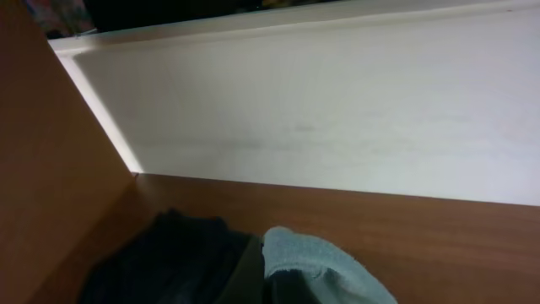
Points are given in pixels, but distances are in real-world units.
Input: Can you estimate how far the spot at x=148, y=283 is from the spot at x=521, y=248? No need to be exact. Tell me briefly.
Output: Just about 64 cm.
Input: Can you estimate how far the white wall at x=337, y=111 is from the spot at x=407, y=206? No need to be exact. Tell me briefly.
Output: Just about 26 cm.
Input: Can you estimate how far the spot at x=118, y=142 is from the spot at x=453, y=25? No need to be exact. Tell me briefly.
Output: Just about 80 cm.
Input: Can you estimate how far the spot at x=476, y=204 is from the spot at x=332, y=21? No need to be exact. Tell me briefly.
Output: Just about 46 cm.
